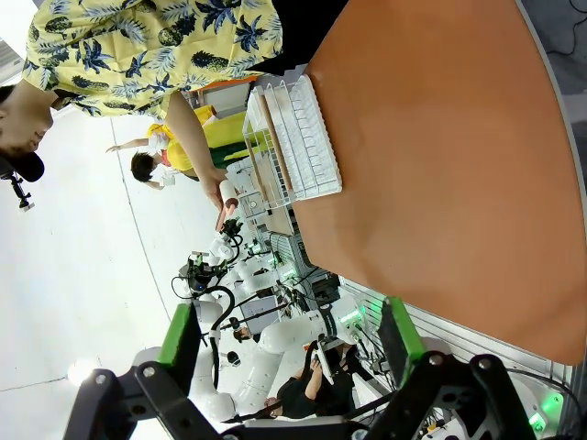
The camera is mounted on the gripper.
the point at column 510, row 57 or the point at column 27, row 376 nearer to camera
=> The point at column 510, row 57 is closer to the camera.
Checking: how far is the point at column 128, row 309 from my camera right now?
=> 4.18 m from the camera.
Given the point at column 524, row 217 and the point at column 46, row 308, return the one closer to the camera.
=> The point at column 524, row 217 is closer.
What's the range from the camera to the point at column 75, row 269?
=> 3.99 m or so.
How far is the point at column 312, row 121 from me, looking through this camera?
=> The camera is 0.85 m from the point at column 312, row 121.
